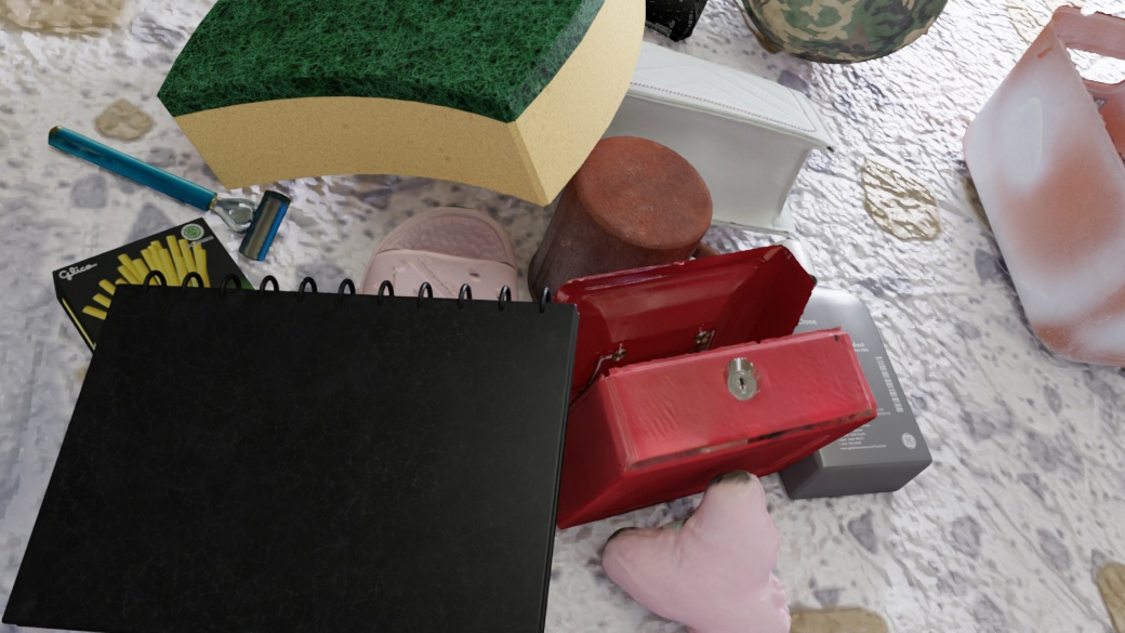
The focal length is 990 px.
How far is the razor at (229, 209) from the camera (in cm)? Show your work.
Opposite edges: (50, 128), (278, 231)
True span parallel to the image plane ≈ 14.7 cm
Span in the image = √((278 − 50)² + (231 − 128)²) = 250 px
Depth = focal length × true span / span in the image = 990 × 14.7 / 250 = 58.2 cm
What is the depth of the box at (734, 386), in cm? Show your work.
Opposite edges: (559, 481), (873, 395)
True span parallel to the image plane ≈ 17.9 cm
Span in the image = √((873 − 559)² + (481 − 395)²) = 326 px
Depth = focal length × true span / span in the image = 990 × 17.9 / 326 = 54.4 cm
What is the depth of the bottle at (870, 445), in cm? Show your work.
Opposite edges: (828, 287), (828, 498)
True span parallel to the image plane ≈ 13.8 cm
Span in the image = 498 − 287 = 211 px
Depth = focal length × true span / span in the image = 990 × 13.8 / 211 = 64.7 cm
